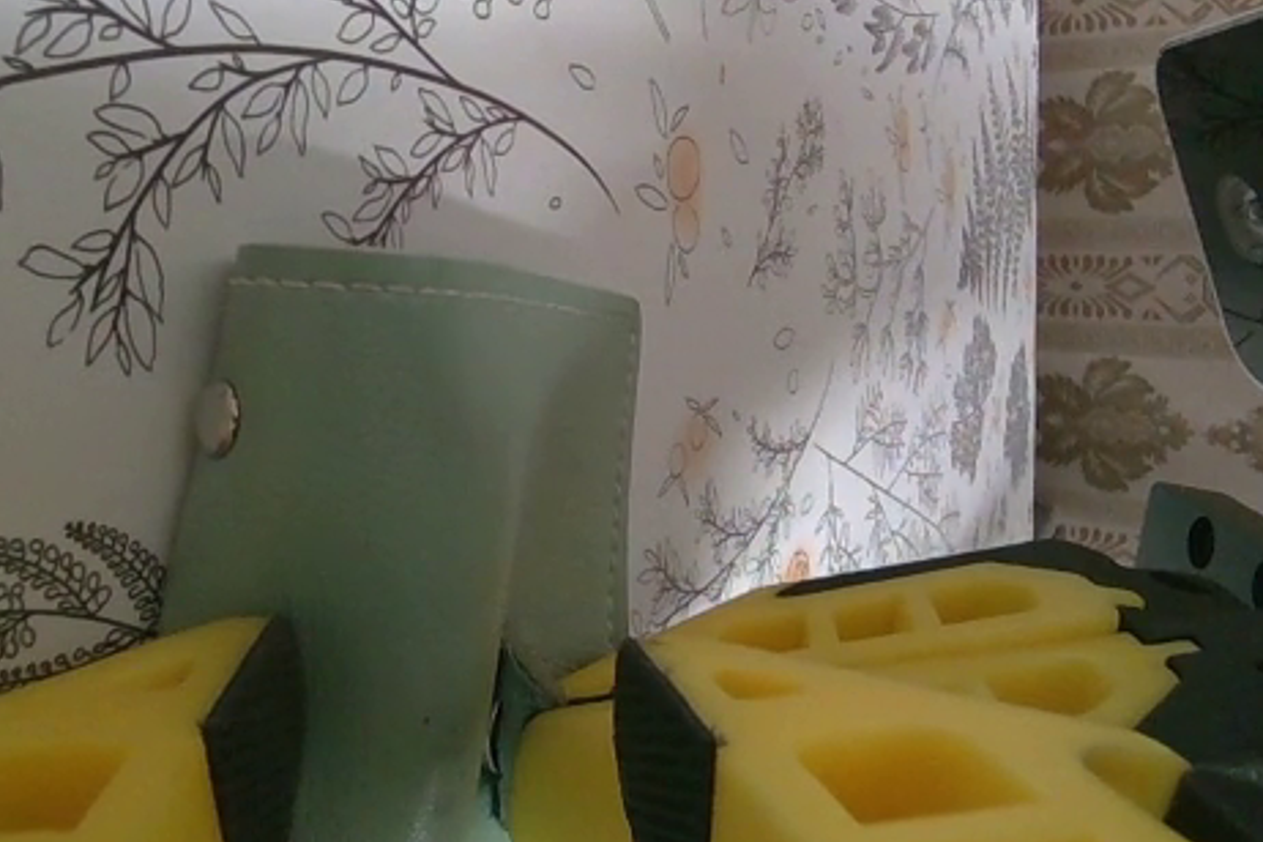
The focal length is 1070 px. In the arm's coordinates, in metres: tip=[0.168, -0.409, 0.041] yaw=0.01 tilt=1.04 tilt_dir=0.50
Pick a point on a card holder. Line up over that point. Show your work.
Card holder: at (416, 441)
Spot straight below the gripper: (391, 639)
Error right in the picture ≈ 0.003 m
Error up in the picture ≈ 0.019 m
Picture right, in the arm's axes = (cos(yaw), sin(yaw)) = (cos(0.01), sin(0.01)) = (1.000, 0.010)
Picture up, in the arm's axes = (-sin(yaw), cos(yaw)) = (-0.010, 1.000)
Move = error right × picture right + error up × picture up = 0.003 × (1.000, 0.010) + 0.019 × (-0.010, 1.000) = (0.003, 0.019) m
New position = tip + move = (0.168, -0.409) + (0.003, 0.019) = (0.171, -0.390) m
Distance to move = √(0.003² + 0.019²) = 0.019 m
Lined up already (within 0.02 m)? 0.019 < 0.02, so yes
